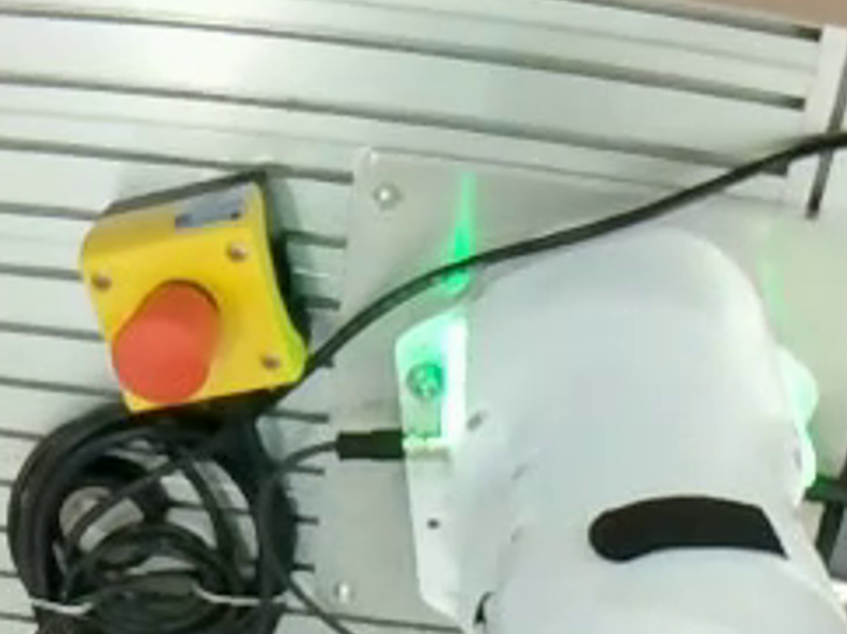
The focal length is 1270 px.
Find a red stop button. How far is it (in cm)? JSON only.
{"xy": [162, 352], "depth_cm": 45.7}
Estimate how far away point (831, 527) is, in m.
0.54
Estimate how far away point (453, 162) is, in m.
0.51
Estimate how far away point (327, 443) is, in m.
0.58
